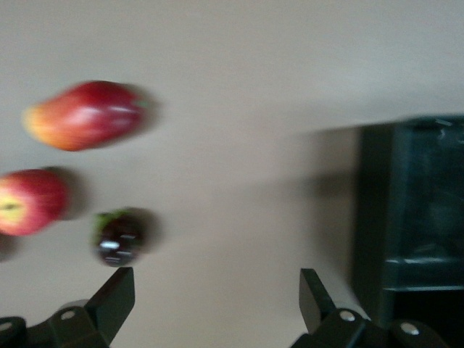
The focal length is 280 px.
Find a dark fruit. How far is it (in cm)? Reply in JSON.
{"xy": [119, 238], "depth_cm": 30.8}
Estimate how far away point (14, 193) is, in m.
0.285
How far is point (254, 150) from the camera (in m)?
0.337
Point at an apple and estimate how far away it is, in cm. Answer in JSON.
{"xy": [30, 204], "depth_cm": 28.9}
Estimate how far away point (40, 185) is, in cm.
29.7
